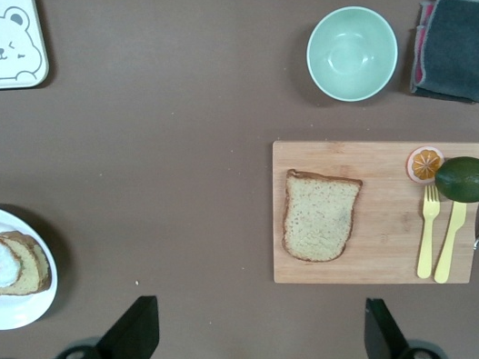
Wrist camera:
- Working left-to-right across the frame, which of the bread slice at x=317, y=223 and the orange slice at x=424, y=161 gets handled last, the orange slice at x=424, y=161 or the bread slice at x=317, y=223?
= the orange slice
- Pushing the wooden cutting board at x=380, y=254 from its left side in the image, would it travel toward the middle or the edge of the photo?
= the edge
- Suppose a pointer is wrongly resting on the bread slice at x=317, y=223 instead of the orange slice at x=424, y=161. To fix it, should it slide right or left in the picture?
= right
